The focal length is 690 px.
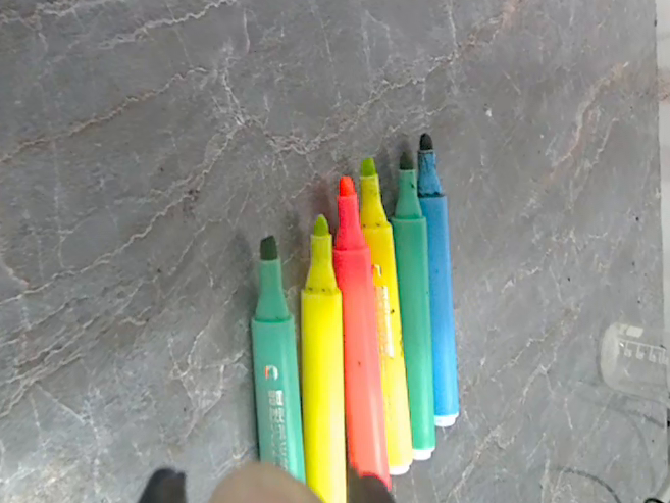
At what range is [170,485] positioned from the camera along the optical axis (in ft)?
0.304

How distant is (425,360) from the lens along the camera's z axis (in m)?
0.308

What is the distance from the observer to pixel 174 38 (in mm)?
205

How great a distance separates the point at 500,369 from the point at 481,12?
0.177 m

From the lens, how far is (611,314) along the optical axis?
51.4 cm

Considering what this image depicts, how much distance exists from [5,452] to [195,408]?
6.3cm

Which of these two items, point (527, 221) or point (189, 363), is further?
point (527, 221)

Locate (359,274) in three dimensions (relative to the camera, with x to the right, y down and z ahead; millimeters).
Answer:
(8, 6, 269)

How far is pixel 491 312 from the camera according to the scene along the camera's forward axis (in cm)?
38.1

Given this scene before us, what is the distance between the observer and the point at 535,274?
16.42 inches

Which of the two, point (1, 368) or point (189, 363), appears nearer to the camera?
point (1, 368)

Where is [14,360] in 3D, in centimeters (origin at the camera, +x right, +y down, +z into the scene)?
(-8.5, 2.6, 18.2)

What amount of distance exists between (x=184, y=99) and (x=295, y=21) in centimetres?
5.9

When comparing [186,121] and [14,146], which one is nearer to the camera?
[14,146]

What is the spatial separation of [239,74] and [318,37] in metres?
0.044

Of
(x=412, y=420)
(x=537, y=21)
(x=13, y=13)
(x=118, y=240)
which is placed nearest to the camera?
(x=13, y=13)

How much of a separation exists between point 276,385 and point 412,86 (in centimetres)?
13.9

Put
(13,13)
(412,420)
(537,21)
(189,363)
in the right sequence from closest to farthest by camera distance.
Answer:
(13,13), (189,363), (412,420), (537,21)

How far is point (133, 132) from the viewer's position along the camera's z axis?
19.9 centimetres

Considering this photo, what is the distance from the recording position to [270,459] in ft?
0.827

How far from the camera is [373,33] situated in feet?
0.922

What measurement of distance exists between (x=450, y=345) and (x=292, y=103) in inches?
5.15

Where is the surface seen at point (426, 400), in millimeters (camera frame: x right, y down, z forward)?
(37, 55, 311)
